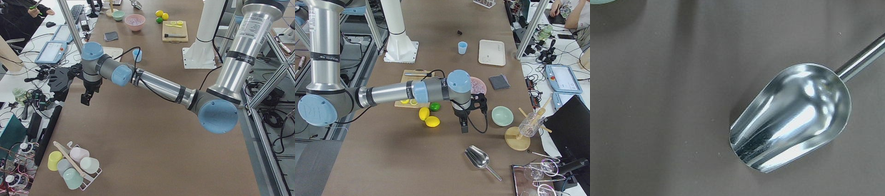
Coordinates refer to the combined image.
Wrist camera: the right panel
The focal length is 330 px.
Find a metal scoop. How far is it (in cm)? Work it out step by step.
Pixel: (793, 117)
Edge pixels: (805, 63), (841, 132)
Size in pixels = √((841 − 805)² + (132 − 63)²) = 78 px
Actual size ≈ 9.1 cm
Distance = focal length × actual size ÷ size in pixels = 330 × 9.1 ÷ 78 = 38.5 cm
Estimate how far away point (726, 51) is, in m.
0.430
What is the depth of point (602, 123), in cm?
41.6
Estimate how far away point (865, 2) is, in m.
0.440
